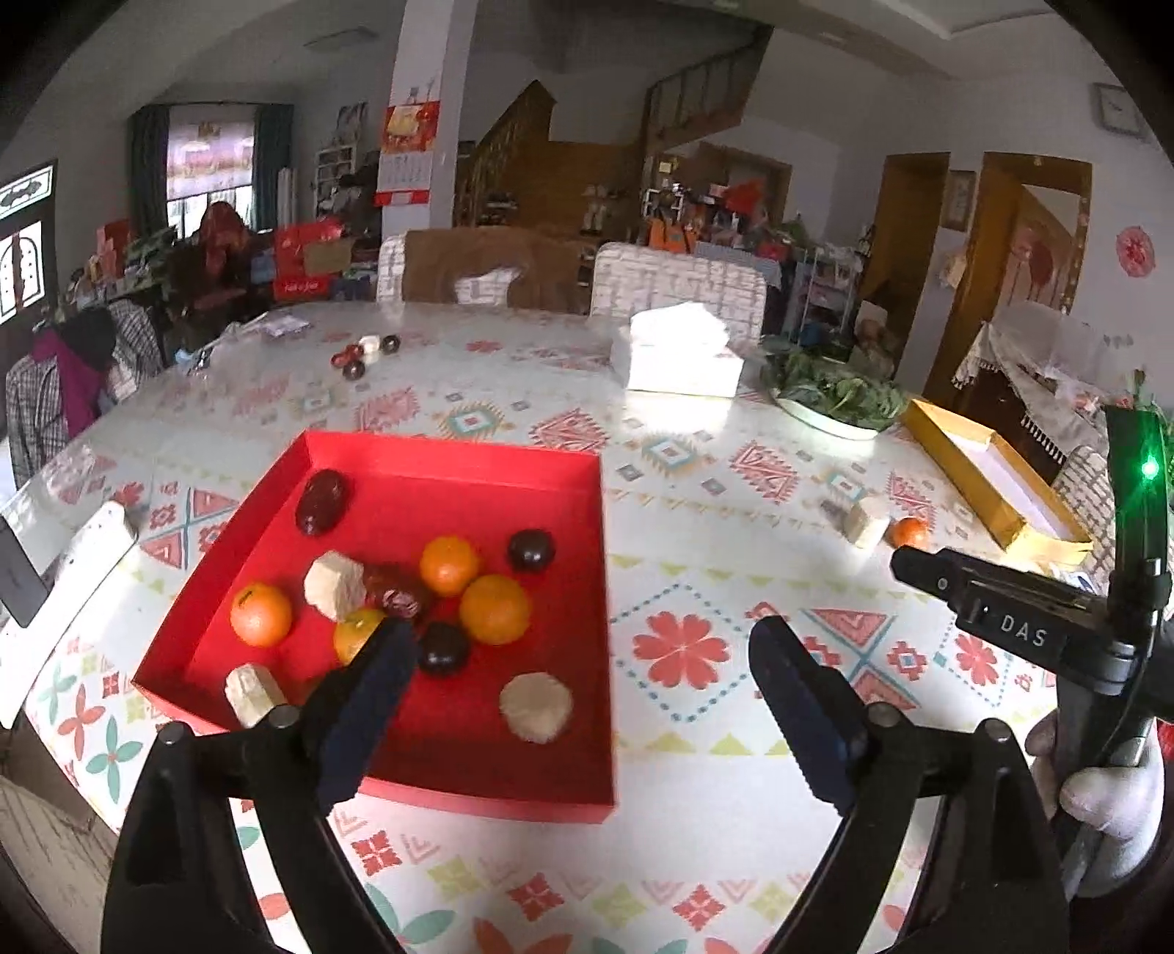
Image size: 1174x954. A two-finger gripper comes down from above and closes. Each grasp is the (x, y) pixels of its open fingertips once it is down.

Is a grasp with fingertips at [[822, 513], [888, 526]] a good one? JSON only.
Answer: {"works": true}

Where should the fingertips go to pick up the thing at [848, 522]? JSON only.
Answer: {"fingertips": [[836, 513], [888, 547]]}

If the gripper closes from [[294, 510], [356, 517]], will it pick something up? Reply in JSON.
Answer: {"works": true}

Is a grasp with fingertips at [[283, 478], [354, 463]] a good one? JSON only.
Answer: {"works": false, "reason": "misses"}

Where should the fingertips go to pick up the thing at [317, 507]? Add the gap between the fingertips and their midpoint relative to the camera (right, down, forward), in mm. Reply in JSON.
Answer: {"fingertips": [[291, 504], [365, 516]], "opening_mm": 63, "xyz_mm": [-174, 10, 269]}

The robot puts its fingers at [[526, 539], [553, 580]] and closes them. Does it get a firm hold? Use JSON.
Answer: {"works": true}

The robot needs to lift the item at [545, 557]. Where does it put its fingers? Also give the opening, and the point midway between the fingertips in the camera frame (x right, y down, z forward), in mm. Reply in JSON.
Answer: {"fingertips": [[477, 550], [586, 558]], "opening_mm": 65, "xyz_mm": [-32, 36, 266]}

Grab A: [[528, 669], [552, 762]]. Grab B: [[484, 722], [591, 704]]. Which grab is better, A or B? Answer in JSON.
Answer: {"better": "A", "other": "blocked"}

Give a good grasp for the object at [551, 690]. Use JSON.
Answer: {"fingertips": [[526, 762], [549, 669]]}

